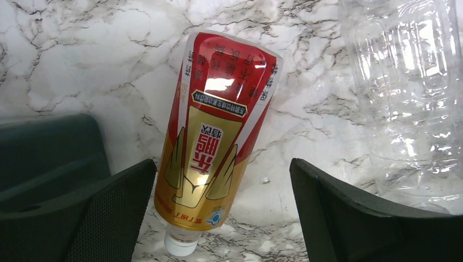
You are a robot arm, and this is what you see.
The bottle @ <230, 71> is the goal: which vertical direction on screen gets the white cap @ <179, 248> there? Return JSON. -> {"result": "up"}
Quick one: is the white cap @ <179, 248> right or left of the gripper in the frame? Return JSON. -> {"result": "left"}
